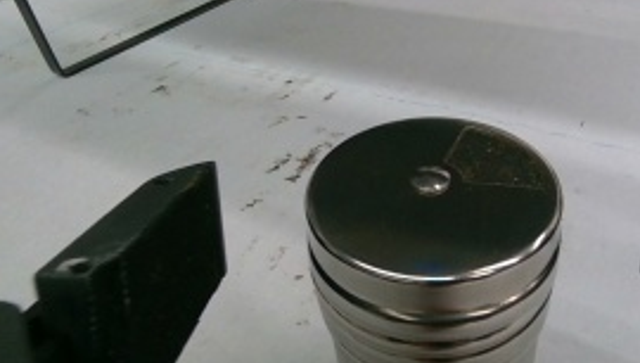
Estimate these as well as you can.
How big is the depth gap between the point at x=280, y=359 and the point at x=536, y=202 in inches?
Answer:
3.2 in.
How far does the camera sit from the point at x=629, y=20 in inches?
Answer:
11.6 in.
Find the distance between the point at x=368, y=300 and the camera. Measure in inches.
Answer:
2.8 in.
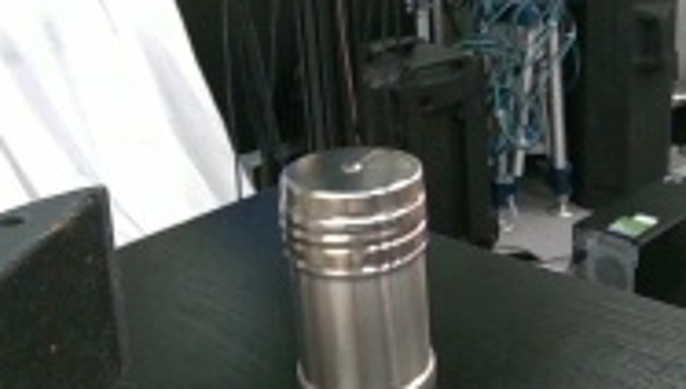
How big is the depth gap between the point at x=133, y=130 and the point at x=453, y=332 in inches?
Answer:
64.9 in.
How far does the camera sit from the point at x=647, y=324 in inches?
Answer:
11.1 in.
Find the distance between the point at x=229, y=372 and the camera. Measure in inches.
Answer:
11.1 in.
